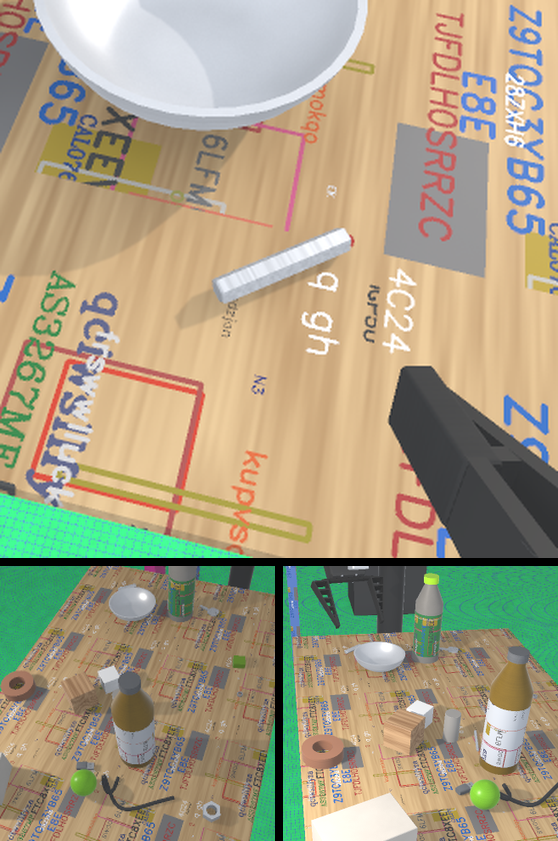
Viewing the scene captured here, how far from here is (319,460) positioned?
150 mm

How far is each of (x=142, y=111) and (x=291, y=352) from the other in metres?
0.08

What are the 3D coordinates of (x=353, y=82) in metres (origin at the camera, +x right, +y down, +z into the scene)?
(0.026, -0.072, 0.207)

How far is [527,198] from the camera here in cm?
20.2

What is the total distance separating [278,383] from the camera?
156 mm

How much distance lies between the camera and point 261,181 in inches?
7.16

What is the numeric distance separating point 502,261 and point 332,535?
10.4 centimetres

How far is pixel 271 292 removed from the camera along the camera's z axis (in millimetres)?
167

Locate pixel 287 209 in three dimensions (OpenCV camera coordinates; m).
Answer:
(0.002, -0.023, 0.180)

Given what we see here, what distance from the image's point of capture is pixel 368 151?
0.20 m

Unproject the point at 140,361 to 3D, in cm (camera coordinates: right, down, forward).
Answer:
(-4.0, 2.4, 14.9)

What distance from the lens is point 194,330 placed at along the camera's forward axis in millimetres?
157

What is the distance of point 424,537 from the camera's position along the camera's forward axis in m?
0.15

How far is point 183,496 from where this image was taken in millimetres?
138

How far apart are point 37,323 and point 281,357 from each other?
7.3 cm
